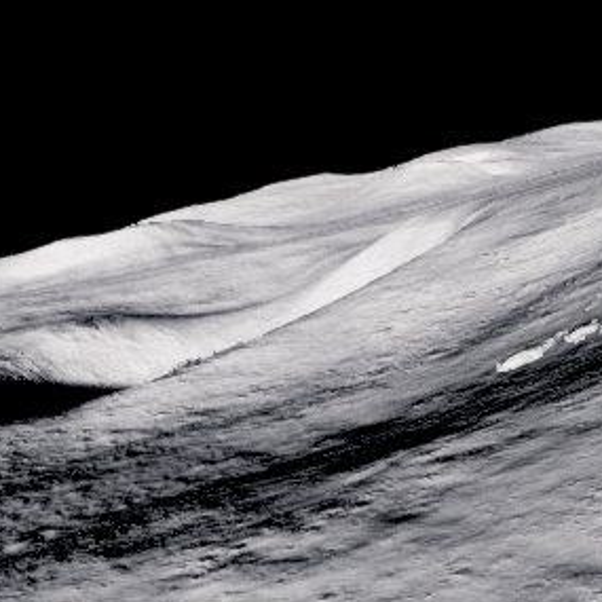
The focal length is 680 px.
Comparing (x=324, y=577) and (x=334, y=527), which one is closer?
(x=324, y=577)

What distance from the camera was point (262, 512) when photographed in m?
20.4

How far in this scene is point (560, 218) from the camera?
183 ft

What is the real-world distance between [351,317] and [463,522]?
42.4m

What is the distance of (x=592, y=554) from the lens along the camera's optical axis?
10279 mm

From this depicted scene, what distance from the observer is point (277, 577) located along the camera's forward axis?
14.8 metres

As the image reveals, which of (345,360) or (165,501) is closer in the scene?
(165,501)

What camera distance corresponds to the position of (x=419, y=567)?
12365mm

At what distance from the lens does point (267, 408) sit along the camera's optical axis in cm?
4122

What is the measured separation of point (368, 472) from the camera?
2003 centimetres

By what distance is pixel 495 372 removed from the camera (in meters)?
26.7

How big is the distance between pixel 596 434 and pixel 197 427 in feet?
98.9

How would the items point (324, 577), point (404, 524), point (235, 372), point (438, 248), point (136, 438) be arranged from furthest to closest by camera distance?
point (438, 248), point (235, 372), point (136, 438), point (404, 524), point (324, 577)

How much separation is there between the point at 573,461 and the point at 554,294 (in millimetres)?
25350

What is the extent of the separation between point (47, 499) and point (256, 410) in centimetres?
1321

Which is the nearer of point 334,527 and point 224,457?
point 334,527

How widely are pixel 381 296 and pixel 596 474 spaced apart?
45.5 meters

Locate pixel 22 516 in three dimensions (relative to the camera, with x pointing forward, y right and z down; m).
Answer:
(30.94, -12.79, 10.12)

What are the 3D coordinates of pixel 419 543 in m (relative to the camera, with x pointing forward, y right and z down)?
(13.36, 2.50, 5.14)

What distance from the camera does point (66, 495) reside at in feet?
108

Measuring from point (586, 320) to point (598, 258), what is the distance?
12.9m

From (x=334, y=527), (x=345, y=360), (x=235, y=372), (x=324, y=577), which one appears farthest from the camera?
(x=235, y=372)

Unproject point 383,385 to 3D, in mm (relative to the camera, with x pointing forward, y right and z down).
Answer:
(35725, 4477, 4717)
